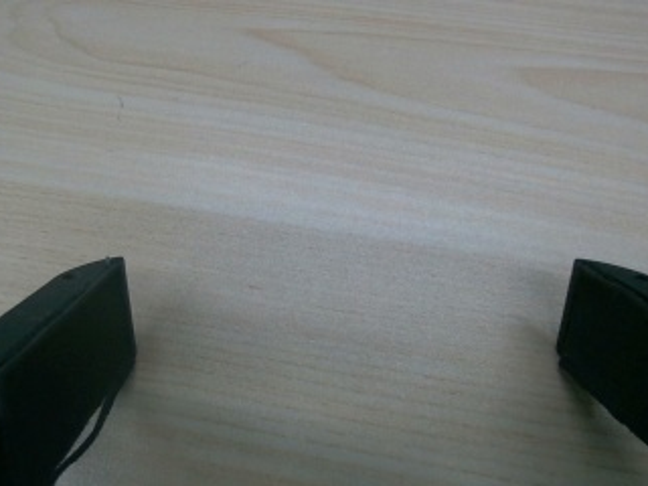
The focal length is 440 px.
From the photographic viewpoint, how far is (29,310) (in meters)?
0.066

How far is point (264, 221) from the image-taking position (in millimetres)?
141

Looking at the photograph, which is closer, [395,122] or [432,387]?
[432,387]

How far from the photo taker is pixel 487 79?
17.5cm

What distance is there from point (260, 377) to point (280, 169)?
7.0 cm

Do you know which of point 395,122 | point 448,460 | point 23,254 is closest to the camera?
point 448,460

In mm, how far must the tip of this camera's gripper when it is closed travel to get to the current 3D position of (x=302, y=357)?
28

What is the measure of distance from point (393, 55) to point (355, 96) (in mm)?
28

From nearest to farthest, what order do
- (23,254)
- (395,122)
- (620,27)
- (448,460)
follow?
(448,460), (23,254), (395,122), (620,27)

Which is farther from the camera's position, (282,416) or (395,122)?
(395,122)

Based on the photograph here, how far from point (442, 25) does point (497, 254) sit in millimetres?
109

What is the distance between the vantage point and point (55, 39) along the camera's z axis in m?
0.178

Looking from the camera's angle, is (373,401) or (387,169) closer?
(373,401)

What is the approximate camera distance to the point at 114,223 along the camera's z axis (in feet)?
0.454

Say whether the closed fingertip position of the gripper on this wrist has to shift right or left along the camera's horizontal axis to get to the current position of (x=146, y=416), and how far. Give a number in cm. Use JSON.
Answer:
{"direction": "left", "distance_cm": 4.4}

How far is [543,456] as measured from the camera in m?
0.112

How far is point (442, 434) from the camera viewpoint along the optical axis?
0.114m

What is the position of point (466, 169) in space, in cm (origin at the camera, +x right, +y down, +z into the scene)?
(4.9, -2.5, 15.3)

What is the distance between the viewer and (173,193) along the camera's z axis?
14.4cm

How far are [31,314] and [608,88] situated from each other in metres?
0.203

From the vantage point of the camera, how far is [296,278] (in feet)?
0.433

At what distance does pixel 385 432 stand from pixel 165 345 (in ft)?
0.210

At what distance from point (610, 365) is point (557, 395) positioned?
3.9 cm

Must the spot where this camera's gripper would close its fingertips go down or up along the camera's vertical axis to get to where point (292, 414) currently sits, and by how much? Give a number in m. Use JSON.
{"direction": "down", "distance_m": 0.038}

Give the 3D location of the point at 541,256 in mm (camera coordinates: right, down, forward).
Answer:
(67, 4, 139)

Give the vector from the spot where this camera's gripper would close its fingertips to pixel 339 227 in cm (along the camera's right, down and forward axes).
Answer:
(0.1, -1.1, 2.8)

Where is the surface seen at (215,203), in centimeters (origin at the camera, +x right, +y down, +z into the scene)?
(-3.6, -1.3, 14.3)
